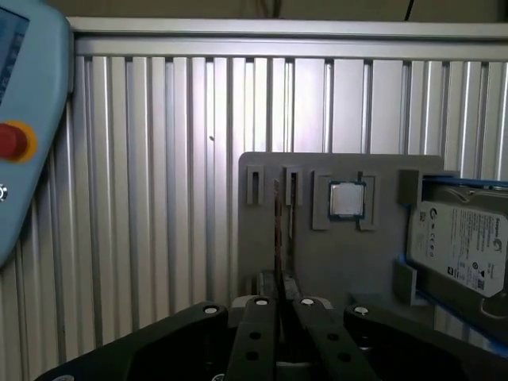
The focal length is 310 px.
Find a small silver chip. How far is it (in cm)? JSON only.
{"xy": [347, 198], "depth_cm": 30.3}
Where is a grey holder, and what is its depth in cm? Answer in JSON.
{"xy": [317, 254], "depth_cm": 31.9}
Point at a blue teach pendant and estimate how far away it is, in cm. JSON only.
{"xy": [24, 119], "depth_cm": 27.8}
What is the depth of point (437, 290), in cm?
26.6
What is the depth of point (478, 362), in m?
0.08
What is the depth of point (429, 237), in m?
0.28
